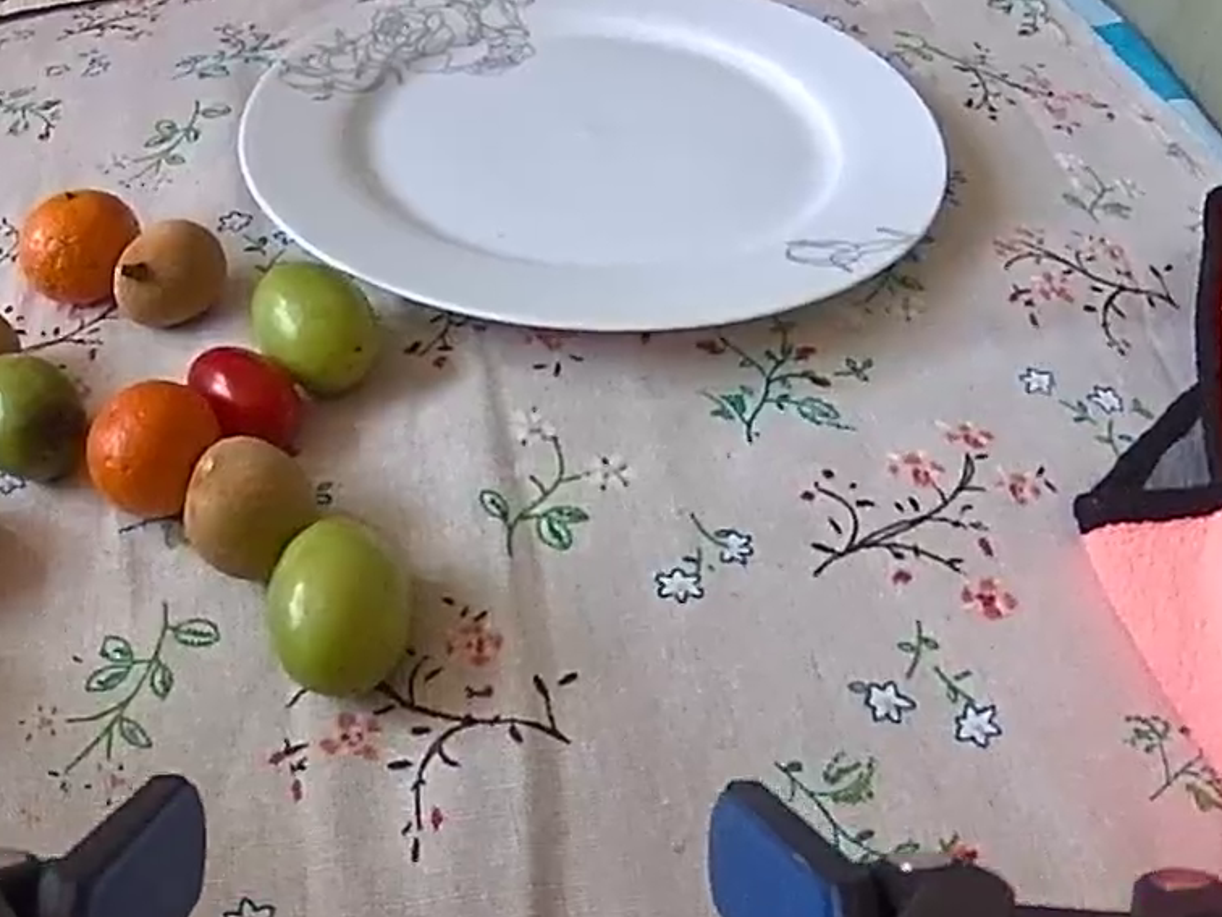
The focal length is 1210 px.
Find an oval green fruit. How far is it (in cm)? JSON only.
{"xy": [338, 602], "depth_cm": 21.8}
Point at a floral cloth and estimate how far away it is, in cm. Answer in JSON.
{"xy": [787, 558], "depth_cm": 24.4}
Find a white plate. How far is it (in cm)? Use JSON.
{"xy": [518, 143], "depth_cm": 34.4}
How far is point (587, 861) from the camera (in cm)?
20.5
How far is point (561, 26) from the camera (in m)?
0.389
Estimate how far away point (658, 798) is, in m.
0.212
